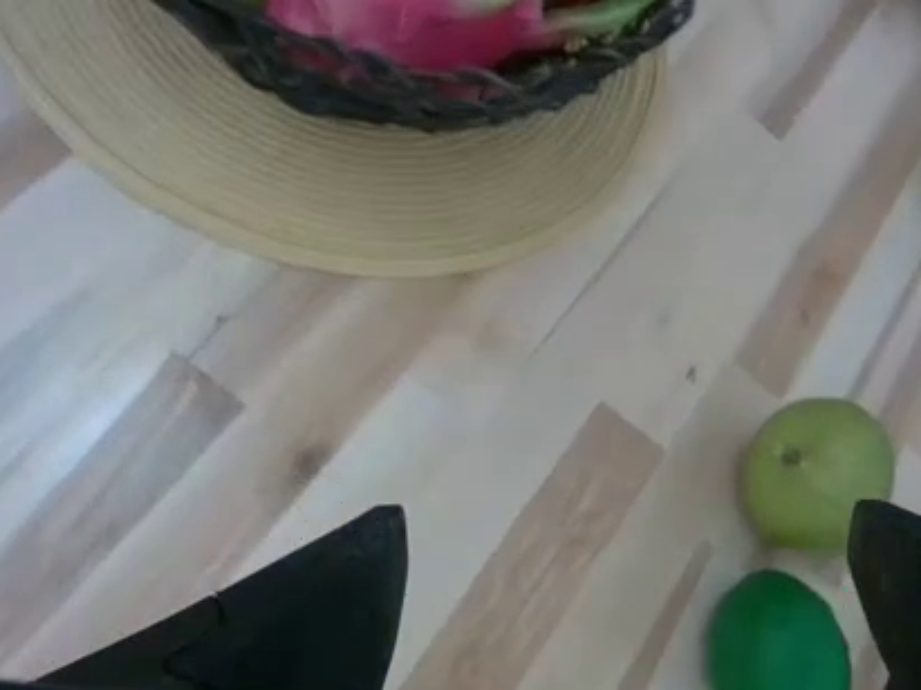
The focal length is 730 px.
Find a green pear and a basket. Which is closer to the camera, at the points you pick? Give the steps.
Green pear: pixel (816, 469), depth ≈ 35.7 cm
Basket: pixel (364, 90), depth ≈ 28.6 cm
Compare the depths: 28.6 < 35.7
Answer: basket
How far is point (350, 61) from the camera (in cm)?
27.1
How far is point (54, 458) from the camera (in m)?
0.297
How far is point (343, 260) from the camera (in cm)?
35.5
